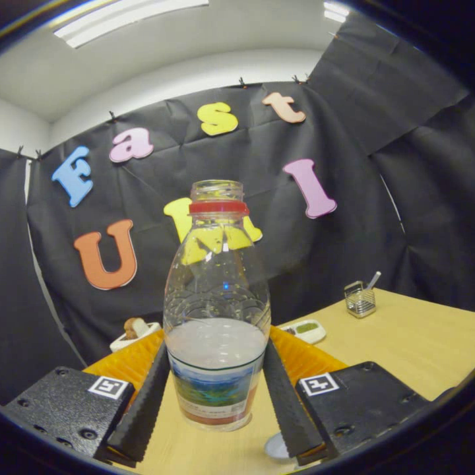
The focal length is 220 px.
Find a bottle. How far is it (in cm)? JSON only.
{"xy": [217, 311], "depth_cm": 9.4}
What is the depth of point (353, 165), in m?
0.837
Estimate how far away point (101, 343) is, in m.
0.815
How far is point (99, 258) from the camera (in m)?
0.856
